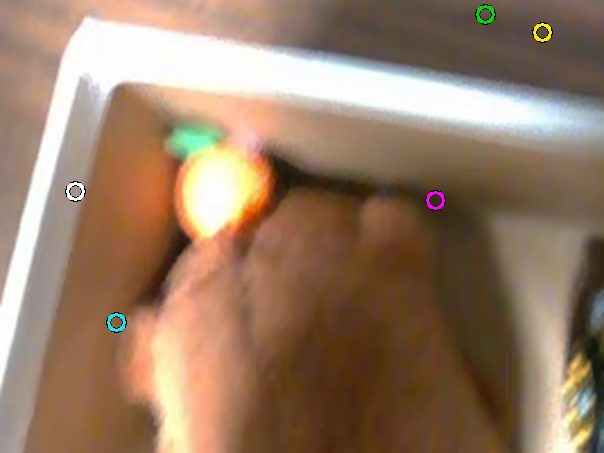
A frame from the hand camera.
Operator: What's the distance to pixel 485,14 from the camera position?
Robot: Approximately 21.0 cm
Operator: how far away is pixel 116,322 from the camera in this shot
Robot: Approximately 14.0 cm
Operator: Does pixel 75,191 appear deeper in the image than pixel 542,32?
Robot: No
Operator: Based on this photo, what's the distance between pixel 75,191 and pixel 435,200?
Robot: Approximately 11.5 cm
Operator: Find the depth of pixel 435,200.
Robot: Approximately 20.2 cm
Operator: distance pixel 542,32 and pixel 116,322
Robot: Approximately 14.0 cm
